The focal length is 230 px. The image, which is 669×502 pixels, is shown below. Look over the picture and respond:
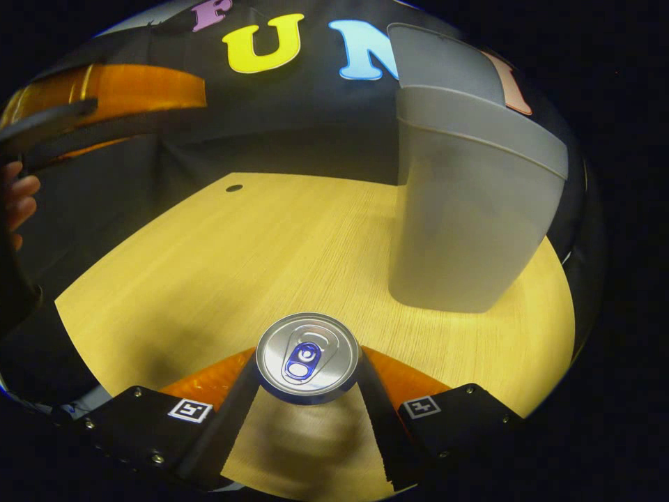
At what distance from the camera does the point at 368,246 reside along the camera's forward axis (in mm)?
372

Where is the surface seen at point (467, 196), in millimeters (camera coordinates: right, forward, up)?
(117, 164, 54)

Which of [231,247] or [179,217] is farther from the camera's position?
[179,217]

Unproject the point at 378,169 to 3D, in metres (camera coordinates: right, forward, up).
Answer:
(0.132, 0.593, 0.265)

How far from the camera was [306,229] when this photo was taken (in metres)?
0.410

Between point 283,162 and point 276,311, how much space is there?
55.1 cm

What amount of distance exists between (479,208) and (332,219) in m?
0.301

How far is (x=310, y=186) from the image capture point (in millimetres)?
558

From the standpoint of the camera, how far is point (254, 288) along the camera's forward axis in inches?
11.83

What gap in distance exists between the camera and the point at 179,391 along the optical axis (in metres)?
0.065

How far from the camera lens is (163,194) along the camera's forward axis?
2.268ft

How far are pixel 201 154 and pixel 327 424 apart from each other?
2.944 feet

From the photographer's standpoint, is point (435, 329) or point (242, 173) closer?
point (435, 329)

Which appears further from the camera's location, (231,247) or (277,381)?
(231,247)

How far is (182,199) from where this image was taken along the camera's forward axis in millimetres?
723

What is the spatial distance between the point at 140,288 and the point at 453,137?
50.6 centimetres

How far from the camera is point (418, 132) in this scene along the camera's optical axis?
151 mm
